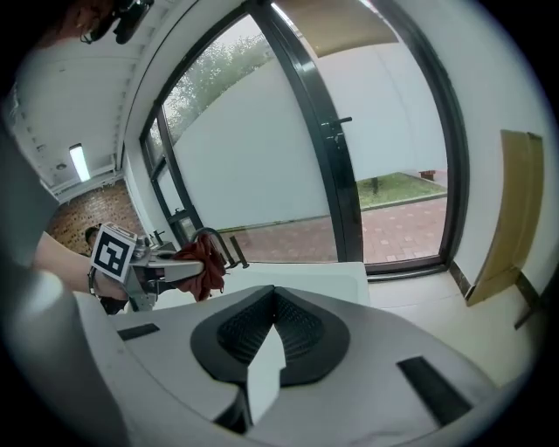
Does the point at column 389, row 143 lie farther from the camera than the point at column 186, row 155? Write 1 for yes and 0 for no.
=> 0
How much farther from the camera is the point at column 160, row 187 than the point at column 368, row 198?
=> ~1052 mm
Tell me if the point at column 220, row 126 is nearer to the camera than 600 mm. Write 1 for yes and 0 for no.
=> 0
How much distance lies between the point at column 160, row 187 and the point at column 368, row 198, point to point?
=> ~2928 mm
What's the camera's distance to the point at column 272, row 272?
=> ~607 mm
What's the straight distance from the point at column 220, row 126 over to the point at column 272, row 272?
=> ~1216 mm
Find the depth of the point at column 193, row 220.
=> ~1563 mm
how far is it the point at column 186, row 155 to the point at column 389, row 143
=> ~1860 mm
